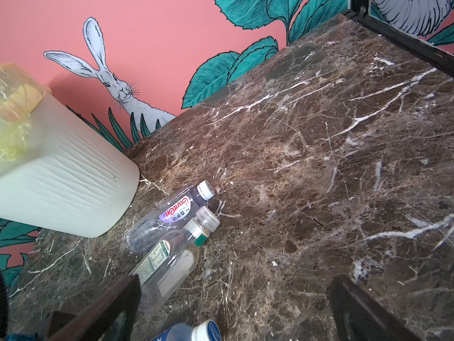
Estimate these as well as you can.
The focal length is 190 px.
Horizontally in the frame, is the Ganten bottle at <170, 212> to the right or left of the hand?
Answer: left
Is the green-label bottle at <167, 266> to the right or left of the gripper in the image?
Answer: left
in the photo, does the Ganten bottle at <170, 212> have to go down or up to get to the green-label bottle at <167, 266>?
Answer: down
